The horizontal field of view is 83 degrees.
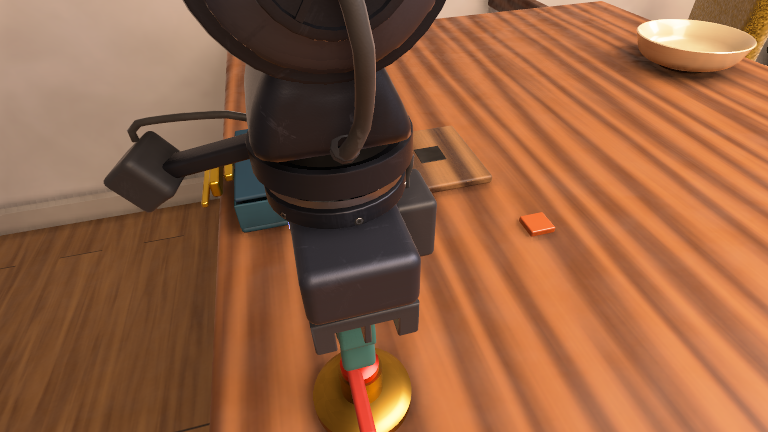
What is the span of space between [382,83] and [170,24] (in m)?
1.548

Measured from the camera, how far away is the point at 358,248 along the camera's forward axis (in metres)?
0.170

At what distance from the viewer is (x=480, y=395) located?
34.0cm

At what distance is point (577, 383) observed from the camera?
1.132 ft

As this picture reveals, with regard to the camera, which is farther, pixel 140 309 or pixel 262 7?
pixel 140 309

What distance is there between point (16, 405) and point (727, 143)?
1638 mm

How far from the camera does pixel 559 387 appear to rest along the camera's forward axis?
343mm

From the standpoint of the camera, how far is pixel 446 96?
75.2 centimetres

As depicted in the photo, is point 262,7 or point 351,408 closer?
point 262,7

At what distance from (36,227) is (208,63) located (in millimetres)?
935

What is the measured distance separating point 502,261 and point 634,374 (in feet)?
0.492

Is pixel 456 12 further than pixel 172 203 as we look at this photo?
No

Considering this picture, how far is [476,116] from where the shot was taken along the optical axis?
2.273ft

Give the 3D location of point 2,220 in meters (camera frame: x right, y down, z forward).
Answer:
(-1.414, 0.017, 1.616)

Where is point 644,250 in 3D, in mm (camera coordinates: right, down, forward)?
(272, 36, 456)

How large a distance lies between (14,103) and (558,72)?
166.2 centimetres

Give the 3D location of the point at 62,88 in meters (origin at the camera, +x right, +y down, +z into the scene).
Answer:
(-1.063, -0.421, 1.441)

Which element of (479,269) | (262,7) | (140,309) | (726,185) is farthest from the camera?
(140,309)

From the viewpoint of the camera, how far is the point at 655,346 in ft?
1.209

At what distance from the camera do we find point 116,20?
1361 mm

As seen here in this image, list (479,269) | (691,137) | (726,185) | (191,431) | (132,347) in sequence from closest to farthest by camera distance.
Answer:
1. (479,269)
2. (726,185)
3. (691,137)
4. (191,431)
5. (132,347)

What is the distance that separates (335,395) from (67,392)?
1.199m

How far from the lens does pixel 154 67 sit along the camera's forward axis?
1.472m
